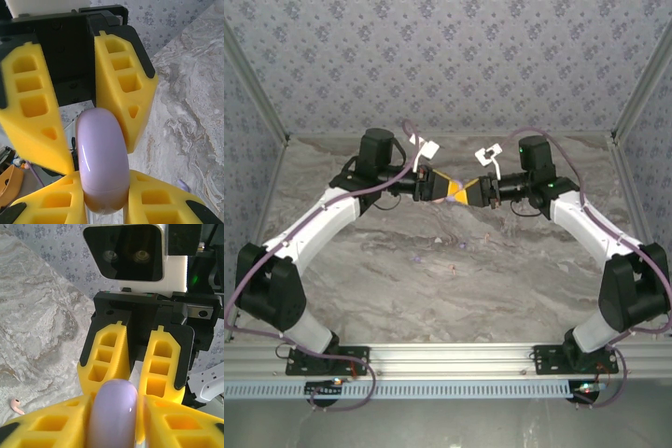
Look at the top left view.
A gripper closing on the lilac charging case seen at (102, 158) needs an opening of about 1.9 cm.
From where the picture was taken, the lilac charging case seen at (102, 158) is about 6.7 cm away.
